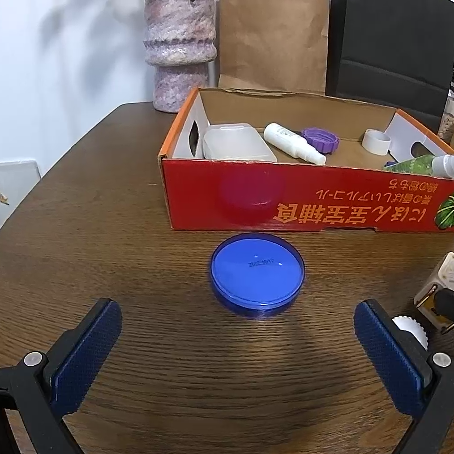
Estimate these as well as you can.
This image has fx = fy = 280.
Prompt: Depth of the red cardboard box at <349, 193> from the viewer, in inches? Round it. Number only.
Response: 8

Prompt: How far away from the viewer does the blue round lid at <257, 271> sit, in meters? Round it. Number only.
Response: 0.18

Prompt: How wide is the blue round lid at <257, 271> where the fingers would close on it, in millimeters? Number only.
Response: 65

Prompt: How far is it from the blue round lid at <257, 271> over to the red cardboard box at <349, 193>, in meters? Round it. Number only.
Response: 0.10

